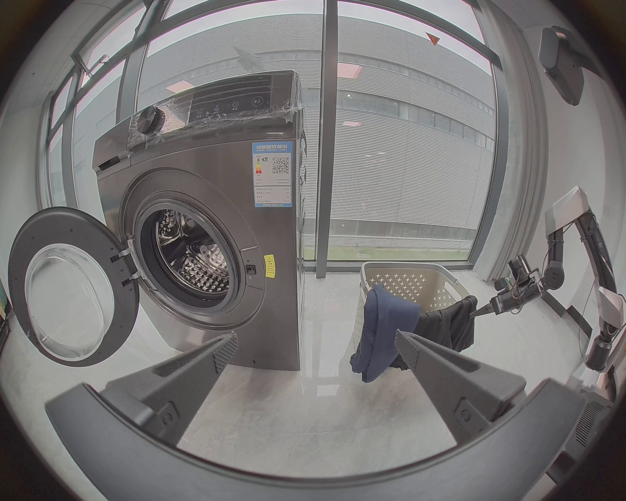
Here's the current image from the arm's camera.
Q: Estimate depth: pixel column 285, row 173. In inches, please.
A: 10.2 in
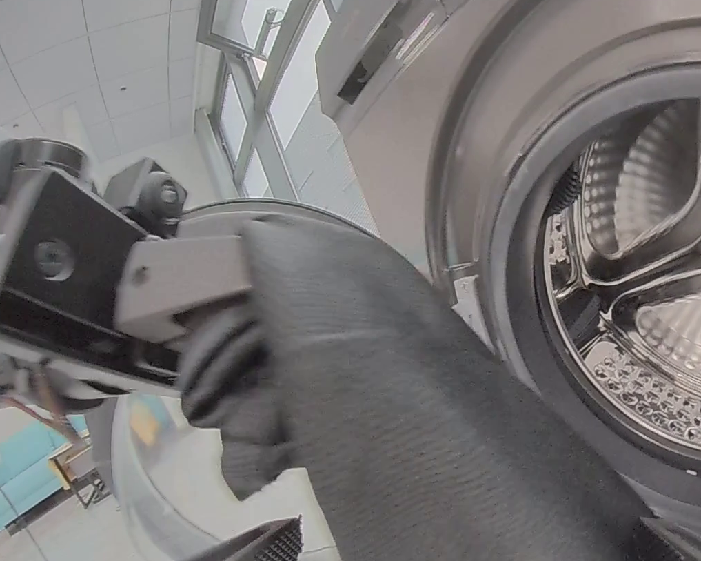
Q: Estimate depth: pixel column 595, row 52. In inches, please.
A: 5.9 in
